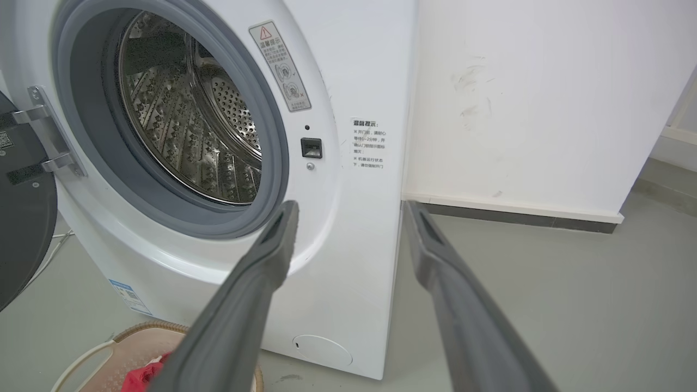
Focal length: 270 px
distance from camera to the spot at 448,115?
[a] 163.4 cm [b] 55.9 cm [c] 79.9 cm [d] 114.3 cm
[c]

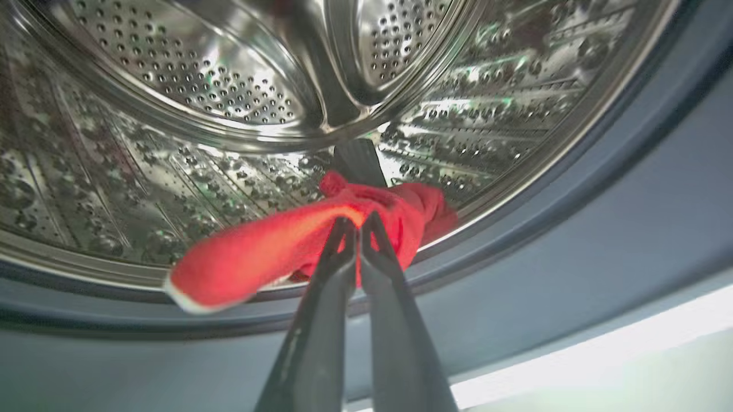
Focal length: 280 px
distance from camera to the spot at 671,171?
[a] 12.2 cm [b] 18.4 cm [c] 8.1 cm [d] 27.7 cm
[a]

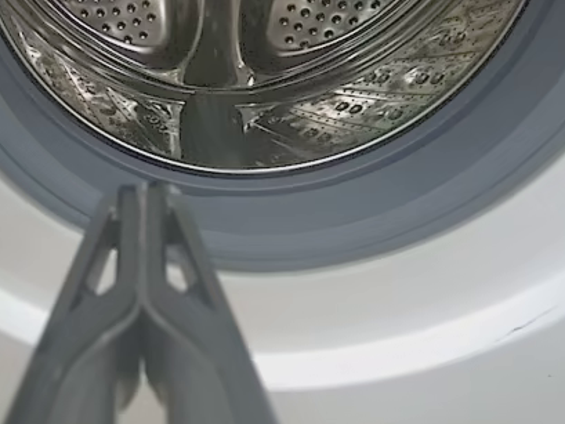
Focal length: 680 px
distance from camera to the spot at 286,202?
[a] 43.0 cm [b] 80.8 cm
[a]

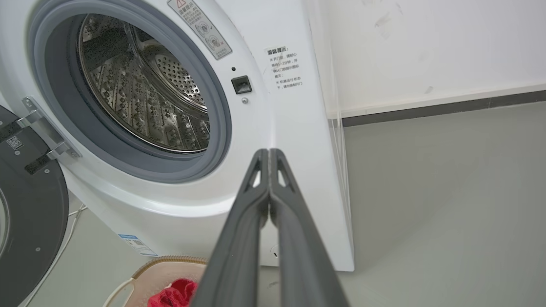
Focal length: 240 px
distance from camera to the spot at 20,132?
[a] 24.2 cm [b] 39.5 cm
[b]

